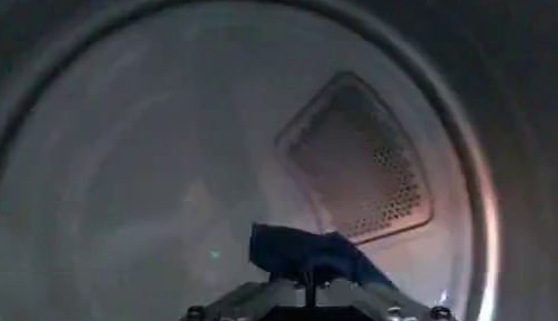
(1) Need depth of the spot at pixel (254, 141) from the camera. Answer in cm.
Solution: 36.8cm.
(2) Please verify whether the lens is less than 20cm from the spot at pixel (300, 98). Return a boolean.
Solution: False
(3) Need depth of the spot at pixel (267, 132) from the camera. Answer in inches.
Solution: 14.5in.
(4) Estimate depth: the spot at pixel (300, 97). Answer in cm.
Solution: 37.2cm.
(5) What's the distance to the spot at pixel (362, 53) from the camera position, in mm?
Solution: 374mm.
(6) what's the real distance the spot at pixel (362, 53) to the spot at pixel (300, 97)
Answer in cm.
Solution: 7.8cm.
